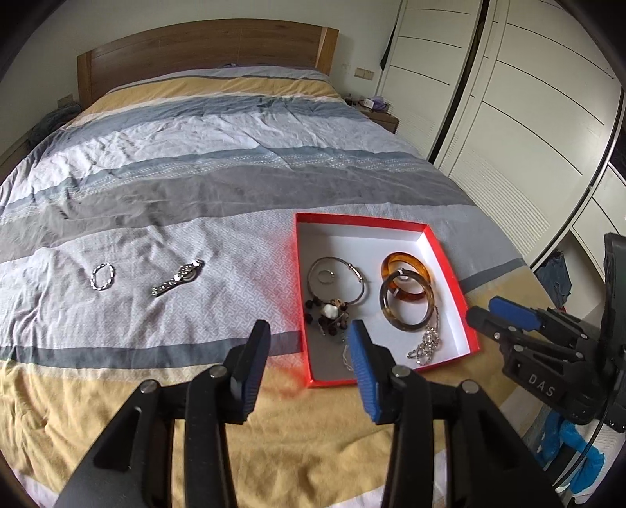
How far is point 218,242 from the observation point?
0.971ft

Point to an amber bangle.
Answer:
[421, 265]

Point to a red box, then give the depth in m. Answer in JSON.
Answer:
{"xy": [445, 270], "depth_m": 0.295}

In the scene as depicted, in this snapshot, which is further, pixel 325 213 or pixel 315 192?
pixel 315 192

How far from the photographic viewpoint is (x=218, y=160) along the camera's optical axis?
440mm

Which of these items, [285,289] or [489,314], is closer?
[489,314]

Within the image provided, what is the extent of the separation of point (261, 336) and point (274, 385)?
12.4cm

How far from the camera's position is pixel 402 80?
1314 millimetres

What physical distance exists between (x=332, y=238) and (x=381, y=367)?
0.26m

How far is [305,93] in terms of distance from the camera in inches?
41.18

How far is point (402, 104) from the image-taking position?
4.617 feet

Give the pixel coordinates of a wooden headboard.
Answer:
(203, 50)

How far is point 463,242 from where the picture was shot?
0.39m

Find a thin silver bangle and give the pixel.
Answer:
(362,287)

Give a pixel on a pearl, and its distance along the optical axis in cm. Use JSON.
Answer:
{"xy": [333, 310], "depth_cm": 24.2}

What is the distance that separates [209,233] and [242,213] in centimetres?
5.9

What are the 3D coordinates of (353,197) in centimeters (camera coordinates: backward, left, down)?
(-40.7, -7.6, -11.5)

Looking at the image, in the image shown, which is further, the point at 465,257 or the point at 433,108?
the point at 433,108

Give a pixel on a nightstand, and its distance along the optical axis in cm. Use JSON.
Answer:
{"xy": [382, 117], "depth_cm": 145.5}

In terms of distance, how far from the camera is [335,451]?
166 mm

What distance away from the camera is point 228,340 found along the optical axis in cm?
21.8

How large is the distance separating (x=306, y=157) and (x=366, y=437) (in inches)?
20.18

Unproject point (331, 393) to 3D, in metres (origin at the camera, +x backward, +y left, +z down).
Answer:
(-0.197, -0.020, 0.120)
